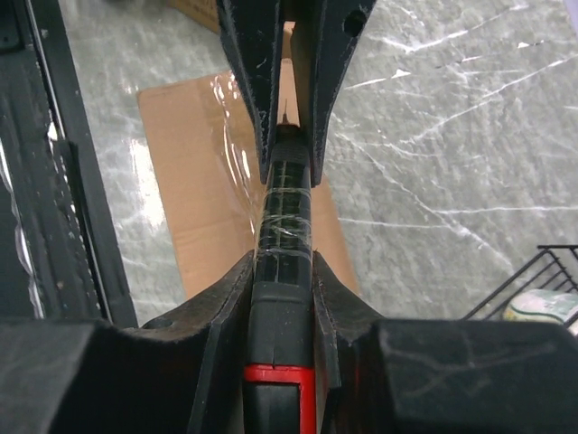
Find the depth of point x=312, y=395. Give it in cm.
=> 9.5 centimeters
Find the depth of point x=218, y=133. Give it in cm.
=> 35.1 centimeters
Find the depth of point x=212, y=292. Give it in cm.
=> 9.9 centimeters
Find the depth of point x=264, y=208. Give it in cm.
=> 13.0 centimeters
Find the depth of point x=502, y=183. Give it in cm.
=> 49.0 centimeters
